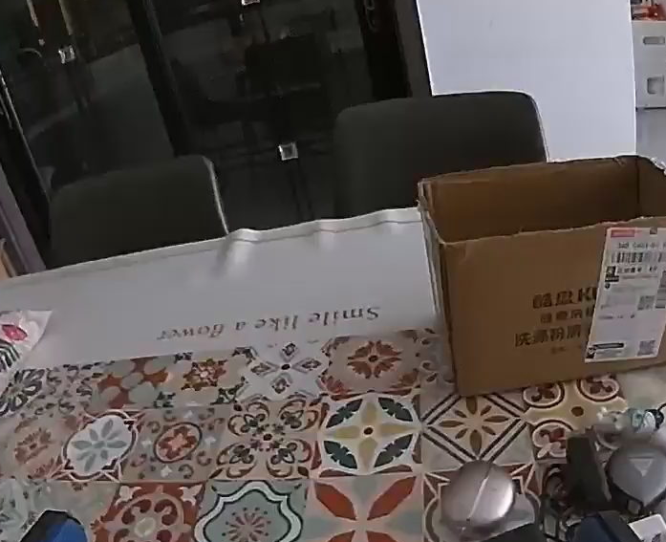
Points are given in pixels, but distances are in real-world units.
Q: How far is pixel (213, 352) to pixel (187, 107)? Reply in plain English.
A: I get 132.4 centimetres.
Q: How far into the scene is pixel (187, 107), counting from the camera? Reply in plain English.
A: 177.4 centimetres.
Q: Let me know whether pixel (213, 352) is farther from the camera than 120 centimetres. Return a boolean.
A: false
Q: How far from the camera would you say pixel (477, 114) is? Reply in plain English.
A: The depth is 97.4 centimetres.
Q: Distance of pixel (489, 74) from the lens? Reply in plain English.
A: Roughly 153.3 centimetres.
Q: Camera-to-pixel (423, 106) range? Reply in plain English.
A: I'd estimate 99.7 centimetres.
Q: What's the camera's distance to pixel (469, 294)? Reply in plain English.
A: Maybe 44.3 centimetres.
